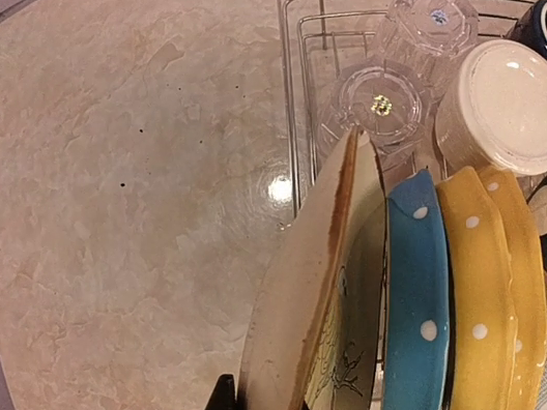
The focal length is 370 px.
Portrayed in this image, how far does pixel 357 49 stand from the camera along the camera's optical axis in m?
0.34

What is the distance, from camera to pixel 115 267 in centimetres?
35.7

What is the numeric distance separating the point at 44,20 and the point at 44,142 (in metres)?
0.19

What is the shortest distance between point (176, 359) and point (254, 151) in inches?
8.80

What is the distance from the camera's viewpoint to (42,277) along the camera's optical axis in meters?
0.37

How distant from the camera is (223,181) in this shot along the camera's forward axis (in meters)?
0.35

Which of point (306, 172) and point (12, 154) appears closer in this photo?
point (306, 172)

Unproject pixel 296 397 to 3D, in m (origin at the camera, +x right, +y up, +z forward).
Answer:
(0.005, -0.040, 0.070)

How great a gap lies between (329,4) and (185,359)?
39.8cm

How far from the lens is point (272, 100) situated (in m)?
0.35

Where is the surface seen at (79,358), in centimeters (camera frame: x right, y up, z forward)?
(-22.3, -17.9, 35.7)

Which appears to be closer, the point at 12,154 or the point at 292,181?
the point at 292,181

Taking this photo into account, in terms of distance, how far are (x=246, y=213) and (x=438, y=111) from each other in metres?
0.19

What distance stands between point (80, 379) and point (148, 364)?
10.3cm

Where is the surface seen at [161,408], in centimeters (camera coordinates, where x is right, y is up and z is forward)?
(-11.9, -22.1, 34.1)

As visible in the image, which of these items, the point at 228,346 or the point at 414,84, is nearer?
the point at 414,84

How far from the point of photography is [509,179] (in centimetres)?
17.0

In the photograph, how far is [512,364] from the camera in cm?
12.3

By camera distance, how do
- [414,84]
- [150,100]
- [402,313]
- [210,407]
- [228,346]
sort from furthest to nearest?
[150,100], [228,346], [414,84], [402,313], [210,407]

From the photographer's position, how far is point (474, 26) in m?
0.22

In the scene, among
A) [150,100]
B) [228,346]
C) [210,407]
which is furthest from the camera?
[150,100]

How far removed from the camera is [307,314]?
3.11 inches

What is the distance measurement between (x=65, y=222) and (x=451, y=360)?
39.2cm
